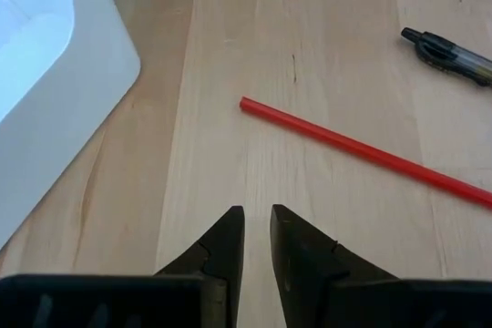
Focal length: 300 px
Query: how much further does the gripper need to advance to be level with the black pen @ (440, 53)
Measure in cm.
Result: Roughly 8.3 centimetres.
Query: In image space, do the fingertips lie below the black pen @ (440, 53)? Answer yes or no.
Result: Yes.
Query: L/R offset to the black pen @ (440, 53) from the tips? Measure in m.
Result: Right: 0.109 metres.
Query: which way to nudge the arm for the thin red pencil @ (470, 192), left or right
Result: Right.
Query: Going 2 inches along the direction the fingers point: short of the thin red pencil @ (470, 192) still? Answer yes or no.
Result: No.
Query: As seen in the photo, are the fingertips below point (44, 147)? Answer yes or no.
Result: Yes.
